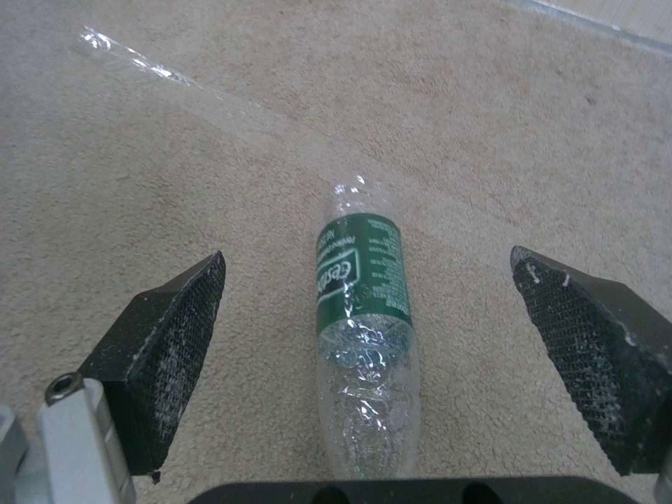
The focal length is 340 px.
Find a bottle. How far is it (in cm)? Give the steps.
Location: (367, 354)
Edges: (317, 328), (411, 326)
Size in the image = √((411 − 317)² + (328 − 326)²) = 94 px
True size ≈ 5.2 cm
Depth = focal length × true size ÷ size in the image = 340 × 5.2 ÷ 94 = 18.8 cm
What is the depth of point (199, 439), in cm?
19.6
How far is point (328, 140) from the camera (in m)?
0.326
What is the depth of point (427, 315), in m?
0.249
